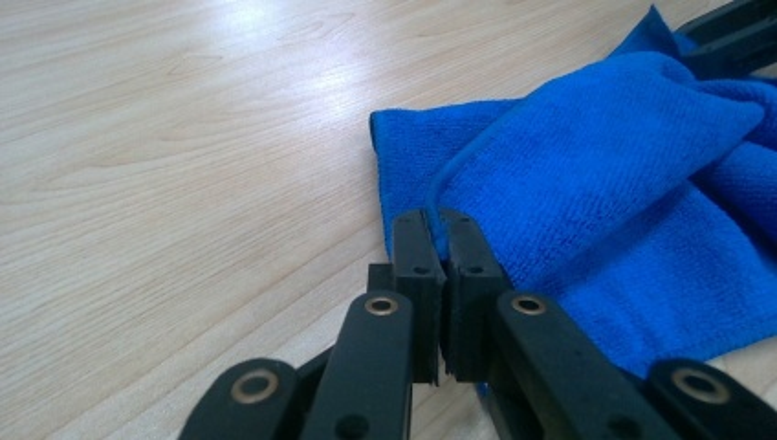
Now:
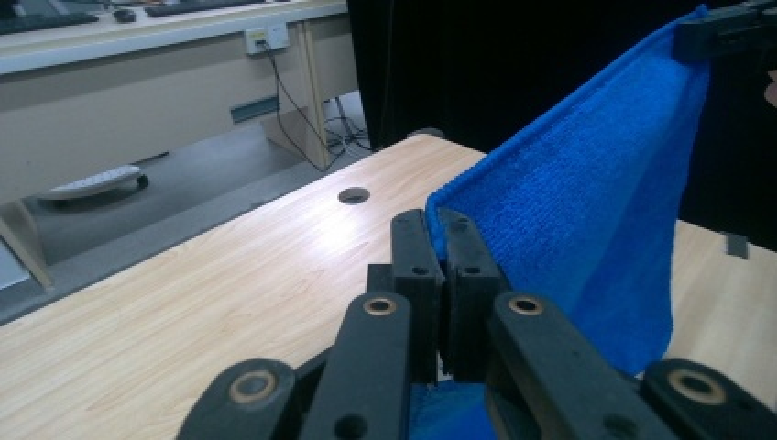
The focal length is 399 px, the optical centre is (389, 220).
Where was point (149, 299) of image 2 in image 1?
[34, 17]
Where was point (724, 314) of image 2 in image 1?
out of view
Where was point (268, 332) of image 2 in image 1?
[254, 85]
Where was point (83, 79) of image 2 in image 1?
out of view
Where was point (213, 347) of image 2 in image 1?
[149, 95]
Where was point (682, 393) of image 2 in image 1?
on the gripper
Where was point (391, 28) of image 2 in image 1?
out of view
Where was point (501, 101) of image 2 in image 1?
out of view
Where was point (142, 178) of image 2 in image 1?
out of view
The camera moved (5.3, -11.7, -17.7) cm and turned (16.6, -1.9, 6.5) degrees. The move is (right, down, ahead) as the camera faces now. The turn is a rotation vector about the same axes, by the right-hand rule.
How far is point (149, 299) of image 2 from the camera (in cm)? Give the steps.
Match in image 1: (34, 17)
Lens distortion: small
With the camera's turn undone = (34, 17) rotated by (-16.6, 1.9, -6.5) degrees = (72, 185)
Disparity in y = 185 - 299 = -114 px
Pixels from centre = 185 - 220 = -35 px
Depth = (focal length · move down - pixels from centre · move ahead) / disparity = (399 · (-11.7) - (-35) · (-17.7)) / (-114) = (-4668.3 - 619.5) / (-114) = -5287.8 / (-114) = 46.4 cm
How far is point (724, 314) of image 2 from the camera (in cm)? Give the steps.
Match in image 1: out of view, so can't triangulate
Depth ≈ 40.4 cm
